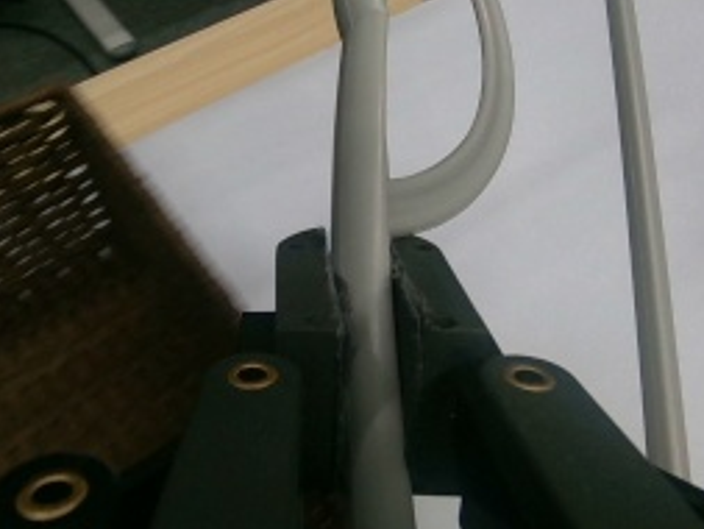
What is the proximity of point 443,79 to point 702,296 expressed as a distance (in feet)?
0.736

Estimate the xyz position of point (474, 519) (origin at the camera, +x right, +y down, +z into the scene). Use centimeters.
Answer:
(1.4, 3.0, 7.4)

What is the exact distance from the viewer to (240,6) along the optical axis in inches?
62.41

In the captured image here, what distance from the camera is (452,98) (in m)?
0.446

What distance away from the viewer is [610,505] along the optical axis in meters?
0.056

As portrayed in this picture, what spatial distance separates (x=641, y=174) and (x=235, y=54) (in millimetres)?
391

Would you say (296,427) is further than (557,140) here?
No

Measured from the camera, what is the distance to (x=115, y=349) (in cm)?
31.0

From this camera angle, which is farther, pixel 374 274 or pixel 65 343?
pixel 65 343

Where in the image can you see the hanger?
(365,271)

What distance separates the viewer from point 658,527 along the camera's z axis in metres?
0.053

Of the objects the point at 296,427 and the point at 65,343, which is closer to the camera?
the point at 296,427

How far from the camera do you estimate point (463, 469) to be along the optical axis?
7.8 centimetres

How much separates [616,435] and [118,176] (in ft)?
0.759

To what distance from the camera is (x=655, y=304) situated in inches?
5.20

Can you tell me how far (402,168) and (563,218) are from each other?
107mm

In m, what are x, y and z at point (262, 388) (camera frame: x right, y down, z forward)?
(-0.010, 0.014, 0.070)

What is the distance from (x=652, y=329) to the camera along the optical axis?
0.418 ft
